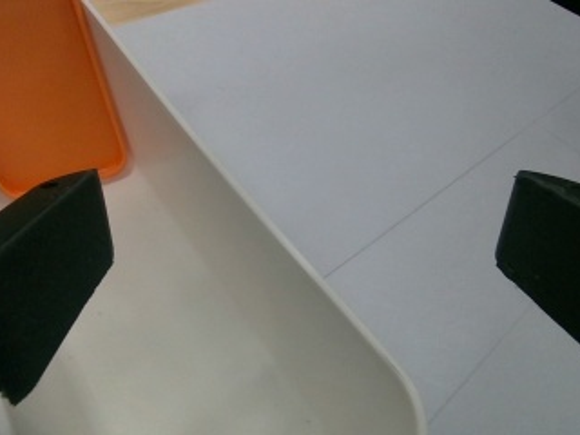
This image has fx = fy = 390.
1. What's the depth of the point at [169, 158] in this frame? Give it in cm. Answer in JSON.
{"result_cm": 19.6}
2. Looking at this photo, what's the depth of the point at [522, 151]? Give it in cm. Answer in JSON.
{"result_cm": 33.6}
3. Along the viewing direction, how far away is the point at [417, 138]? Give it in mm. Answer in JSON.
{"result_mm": 325}
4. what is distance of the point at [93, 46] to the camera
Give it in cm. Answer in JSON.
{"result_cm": 21.5}
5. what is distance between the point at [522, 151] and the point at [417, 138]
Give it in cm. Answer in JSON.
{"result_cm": 9.3}
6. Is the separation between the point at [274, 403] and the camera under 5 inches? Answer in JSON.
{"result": false}
